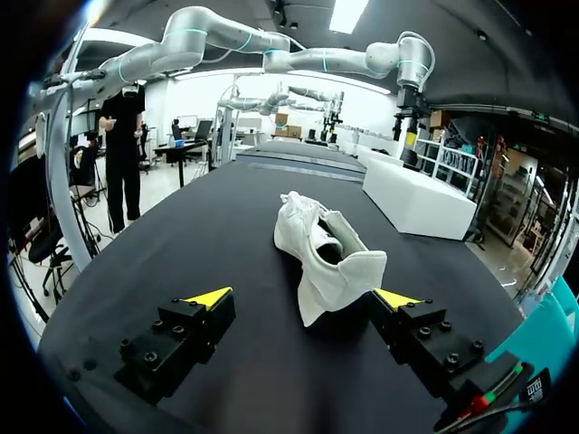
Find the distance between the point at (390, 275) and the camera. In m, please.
The depth is 0.317 m.
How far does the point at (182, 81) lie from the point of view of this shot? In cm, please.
Approximately 341.3 cm.
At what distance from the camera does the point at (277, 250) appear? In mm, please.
Looks like 339 mm.
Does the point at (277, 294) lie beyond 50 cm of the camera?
no
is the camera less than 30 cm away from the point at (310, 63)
no
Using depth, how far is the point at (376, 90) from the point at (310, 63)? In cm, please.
Best guess: 459.8 cm.
